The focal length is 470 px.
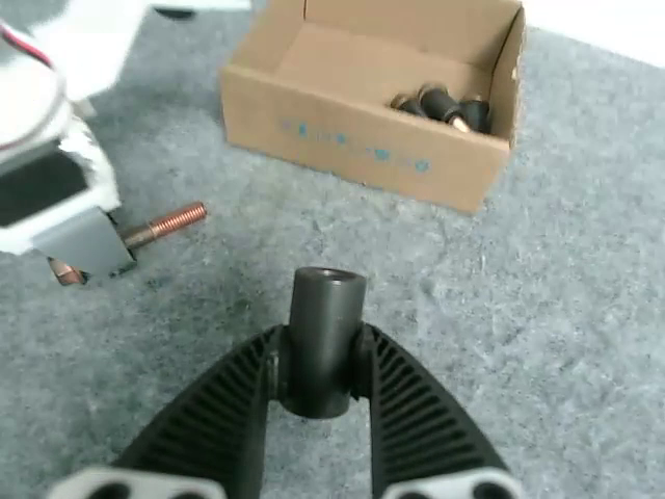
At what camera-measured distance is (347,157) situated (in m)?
0.256

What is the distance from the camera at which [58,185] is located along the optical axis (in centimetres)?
15.0

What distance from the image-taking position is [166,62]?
31.2 cm

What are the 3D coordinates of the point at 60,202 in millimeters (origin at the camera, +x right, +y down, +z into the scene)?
(-93, -16, 154)

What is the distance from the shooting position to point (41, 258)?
0.724 feet

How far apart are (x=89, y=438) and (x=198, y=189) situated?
13.0 centimetres

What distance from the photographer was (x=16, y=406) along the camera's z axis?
183 millimetres

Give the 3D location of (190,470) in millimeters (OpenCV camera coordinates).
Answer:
(-25, 36, 77)

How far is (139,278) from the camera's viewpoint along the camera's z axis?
0.220 metres

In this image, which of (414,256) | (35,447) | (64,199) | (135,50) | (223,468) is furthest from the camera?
(135,50)

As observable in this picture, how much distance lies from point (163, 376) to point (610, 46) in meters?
0.410

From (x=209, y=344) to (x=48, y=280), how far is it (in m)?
0.081

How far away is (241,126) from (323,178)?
5.3cm

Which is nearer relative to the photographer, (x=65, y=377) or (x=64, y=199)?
(x=64, y=199)

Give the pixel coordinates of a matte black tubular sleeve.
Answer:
(320, 337)

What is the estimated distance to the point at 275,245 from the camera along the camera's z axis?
239 mm

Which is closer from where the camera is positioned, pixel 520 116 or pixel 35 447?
pixel 35 447

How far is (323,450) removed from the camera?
18.6 cm
